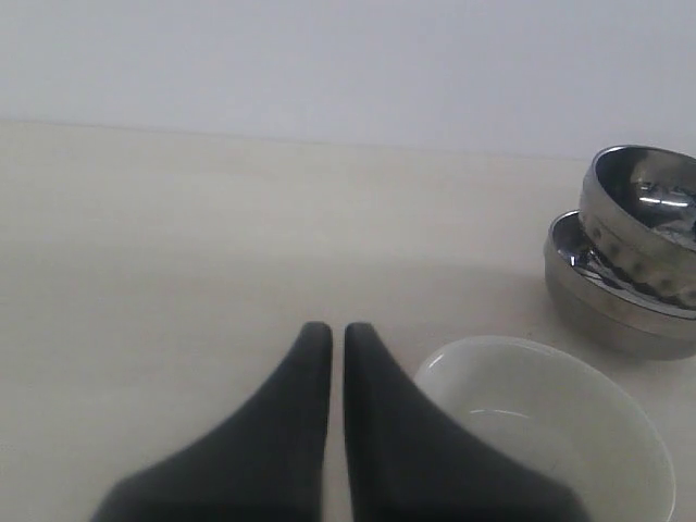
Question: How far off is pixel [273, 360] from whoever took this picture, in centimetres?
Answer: About 36.1 cm

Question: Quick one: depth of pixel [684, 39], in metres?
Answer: About 0.617 m

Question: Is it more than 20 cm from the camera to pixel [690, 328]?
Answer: Yes

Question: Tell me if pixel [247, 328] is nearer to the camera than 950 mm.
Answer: Yes

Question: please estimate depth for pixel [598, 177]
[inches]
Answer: About 16.0 in

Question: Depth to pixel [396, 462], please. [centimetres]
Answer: About 6.6 cm

